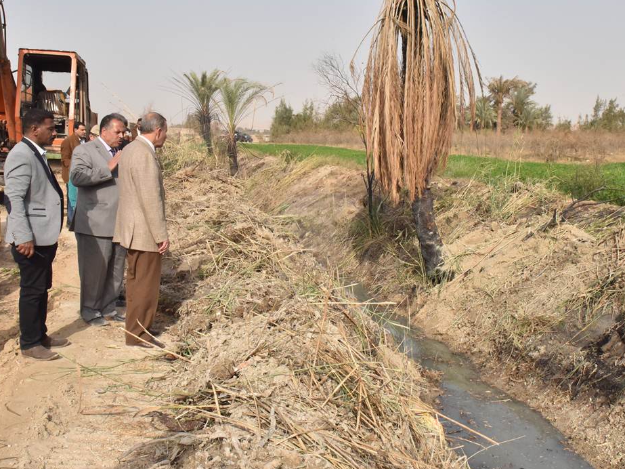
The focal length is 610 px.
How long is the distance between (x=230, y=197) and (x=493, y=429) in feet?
19.8

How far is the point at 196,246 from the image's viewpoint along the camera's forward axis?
6.42m

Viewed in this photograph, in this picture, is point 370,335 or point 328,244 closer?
point 370,335

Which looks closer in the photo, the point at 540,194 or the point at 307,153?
the point at 540,194

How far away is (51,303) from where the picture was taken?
19.6 ft

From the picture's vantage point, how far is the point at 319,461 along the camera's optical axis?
2726 mm

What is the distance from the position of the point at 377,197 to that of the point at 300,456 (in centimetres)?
714

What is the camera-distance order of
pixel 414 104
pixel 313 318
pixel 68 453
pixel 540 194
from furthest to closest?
pixel 540 194, pixel 414 104, pixel 313 318, pixel 68 453

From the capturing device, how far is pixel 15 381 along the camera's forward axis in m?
4.15

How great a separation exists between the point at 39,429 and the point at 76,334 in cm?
171

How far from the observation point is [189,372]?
362 centimetres

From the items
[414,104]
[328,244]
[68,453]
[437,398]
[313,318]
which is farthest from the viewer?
[328,244]

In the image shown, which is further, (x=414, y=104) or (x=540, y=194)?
(x=540, y=194)

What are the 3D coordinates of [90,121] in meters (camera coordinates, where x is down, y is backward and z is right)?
(-2.51, -13.83, -4.93)

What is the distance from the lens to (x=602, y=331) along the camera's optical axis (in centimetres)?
529

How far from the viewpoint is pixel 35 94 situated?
1253 cm

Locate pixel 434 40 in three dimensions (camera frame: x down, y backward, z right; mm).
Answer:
(-2076, -6489, 1307)

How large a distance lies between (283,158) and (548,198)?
9.79m

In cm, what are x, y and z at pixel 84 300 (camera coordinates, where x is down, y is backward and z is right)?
(56, -529, -194)

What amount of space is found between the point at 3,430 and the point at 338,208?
8.34m

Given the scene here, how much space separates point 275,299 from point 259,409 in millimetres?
1616

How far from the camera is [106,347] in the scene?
480 cm

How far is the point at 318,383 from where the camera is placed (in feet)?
10.9
